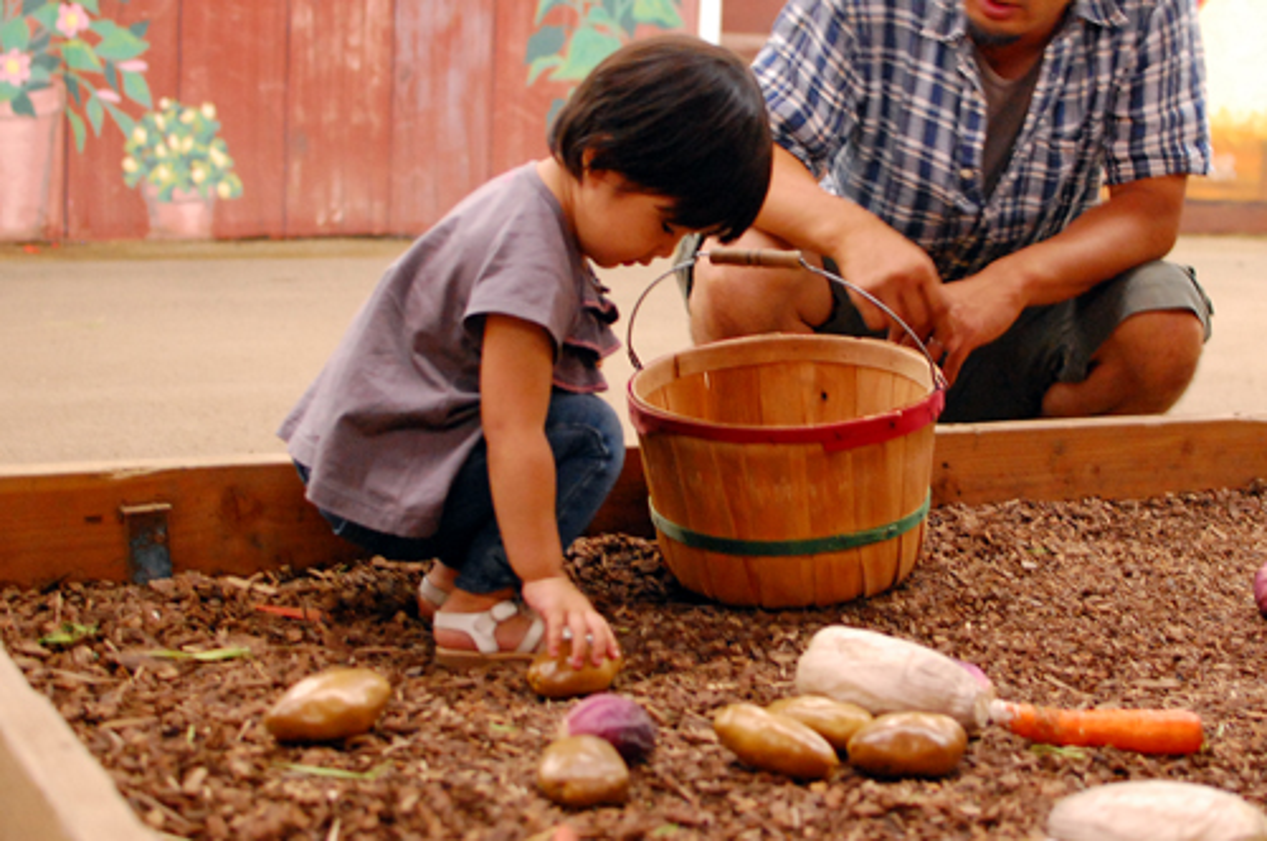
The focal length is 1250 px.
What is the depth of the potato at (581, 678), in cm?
134.1
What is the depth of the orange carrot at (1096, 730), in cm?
125.2
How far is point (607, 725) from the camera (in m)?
1.167
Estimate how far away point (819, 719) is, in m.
1.210
